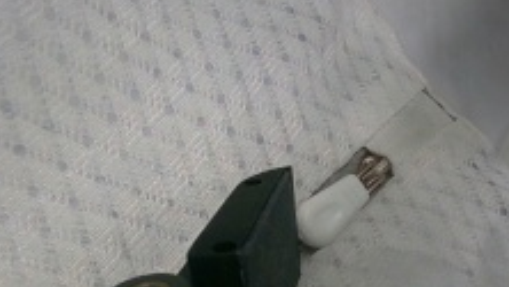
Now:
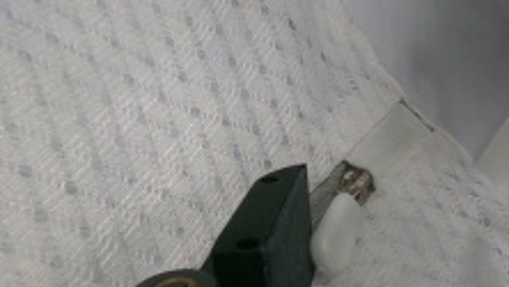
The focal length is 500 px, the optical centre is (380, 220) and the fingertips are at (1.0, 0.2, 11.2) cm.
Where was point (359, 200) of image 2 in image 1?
[374, 186]
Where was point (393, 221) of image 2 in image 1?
[407, 207]
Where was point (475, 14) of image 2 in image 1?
out of view
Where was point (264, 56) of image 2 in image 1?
[288, 47]
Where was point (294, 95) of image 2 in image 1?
[312, 85]
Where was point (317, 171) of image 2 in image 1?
[336, 156]
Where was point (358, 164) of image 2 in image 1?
[377, 150]
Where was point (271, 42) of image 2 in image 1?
[296, 34]
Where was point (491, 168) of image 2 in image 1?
out of view
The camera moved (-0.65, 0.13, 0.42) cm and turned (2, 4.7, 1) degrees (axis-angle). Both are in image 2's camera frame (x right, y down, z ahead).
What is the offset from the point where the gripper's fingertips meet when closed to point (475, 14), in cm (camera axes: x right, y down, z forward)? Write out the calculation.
In image 1: out of view, so can't triangulate
Estimated depth ≈ 19.3 cm
Right of the camera = (x - centre x) · depth / focal length = (475 - 380) · 19.3 / 500 = 3.7 cm
Down from the camera = (y - centre y) · depth / focal length = (14 - 220) · 19.3 / 500 = -8.0 cm
Offset = (right, down, depth) - fingertips = (3.7, -8.0, 19.3) - (1.0, 0.2, 11.2) = (2.7, -8.2, 8.1) cm
Between the fingers? no
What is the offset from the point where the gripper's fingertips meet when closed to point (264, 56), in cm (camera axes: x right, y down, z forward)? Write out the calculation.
In image 1: (288, 47)
Lens distortion: small
Without the rotation = (288, 47) rotated by (-2, -4.7, -1) degrees = (243, 65)
Disparity in x = 243 - 264 = -21 px
Pixels from centre = 243 - 380 = -137 px
Depth = (focal length · move right - pixels from centre · move ahead) / disparity = (500 · (-0.65) - (-137) · 0.42) / (-21) = (-325 - (-57.54)) / (-21) = -267.46 / (-21) = 12.7 cm
Right of the camera = (x - centre x) · depth / focal length = (264 - 380) · 12.7 / 500 = -2.9 cm
Down from the camera = (y - centre y) · depth / focal length = (56 - 220) · 12.7 / 500 = -4.2 cm
Offset = (right, down, depth) - fingertips = (-2.9, -4.2, 12.7) - (1.0, 0.2, 11.2) = (-3.9, -4.4, 1.5) cm
Between the fingers? no
